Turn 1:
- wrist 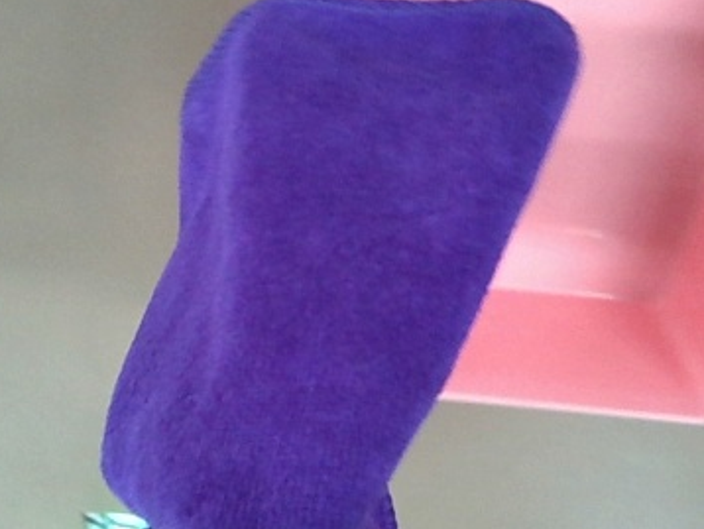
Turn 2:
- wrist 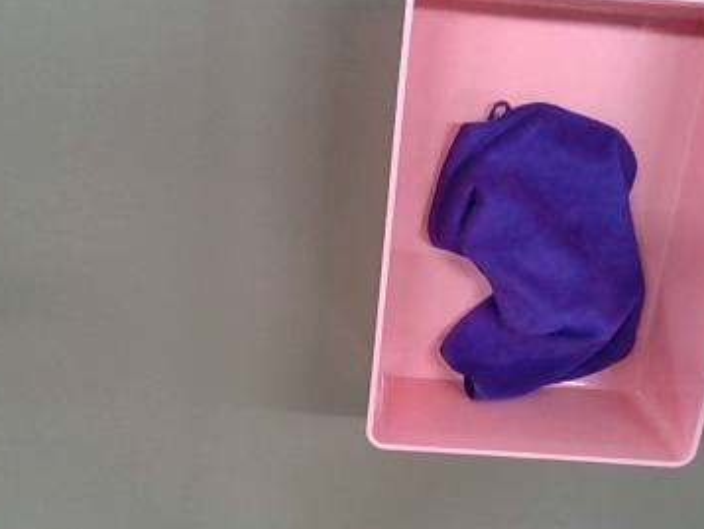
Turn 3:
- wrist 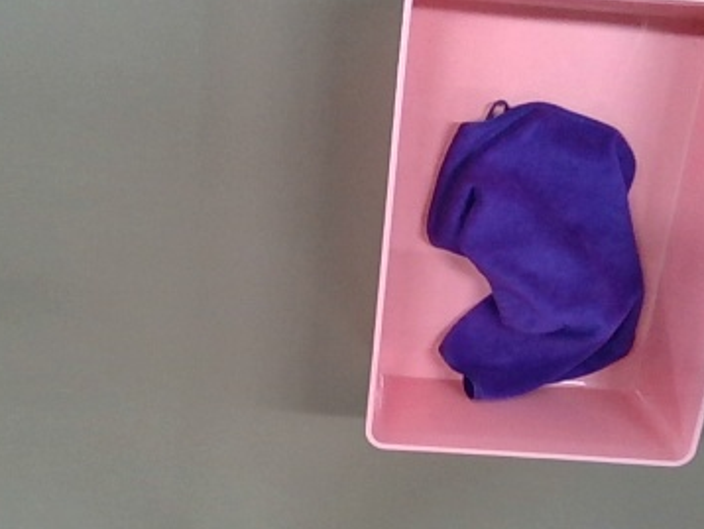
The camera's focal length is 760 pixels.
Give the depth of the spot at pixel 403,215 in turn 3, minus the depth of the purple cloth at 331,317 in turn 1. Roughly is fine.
47 cm
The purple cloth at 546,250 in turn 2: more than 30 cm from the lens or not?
yes
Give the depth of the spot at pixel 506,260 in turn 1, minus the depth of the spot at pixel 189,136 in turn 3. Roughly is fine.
-10 cm
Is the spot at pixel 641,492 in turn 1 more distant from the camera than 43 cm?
yes
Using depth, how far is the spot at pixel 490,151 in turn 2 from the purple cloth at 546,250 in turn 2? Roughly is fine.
8 cm
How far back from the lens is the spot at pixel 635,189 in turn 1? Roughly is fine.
45 cm
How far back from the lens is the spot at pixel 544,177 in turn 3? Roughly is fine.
57 cm
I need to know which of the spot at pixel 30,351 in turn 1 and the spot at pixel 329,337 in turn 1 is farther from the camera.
the spot at pixel 30,351 in turn 1
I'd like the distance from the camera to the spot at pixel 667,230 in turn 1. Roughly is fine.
46 cm
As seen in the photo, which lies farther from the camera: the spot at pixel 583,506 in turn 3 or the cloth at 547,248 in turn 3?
the spot at pixel 583,506 in turn 3
